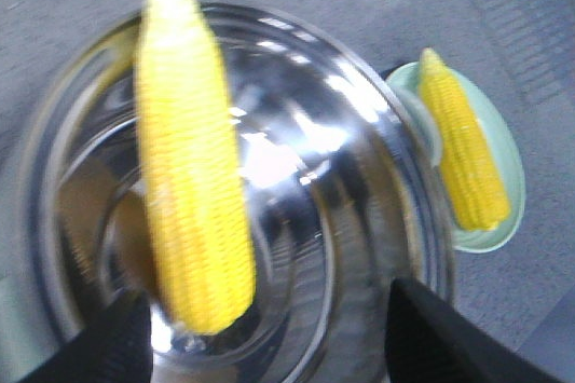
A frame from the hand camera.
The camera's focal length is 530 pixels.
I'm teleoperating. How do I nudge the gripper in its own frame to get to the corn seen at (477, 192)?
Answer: Move 19.6 centimeters right, 11.3 centimeters down and 34.5 centimeters forward.
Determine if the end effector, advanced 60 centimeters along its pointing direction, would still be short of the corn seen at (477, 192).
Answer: No
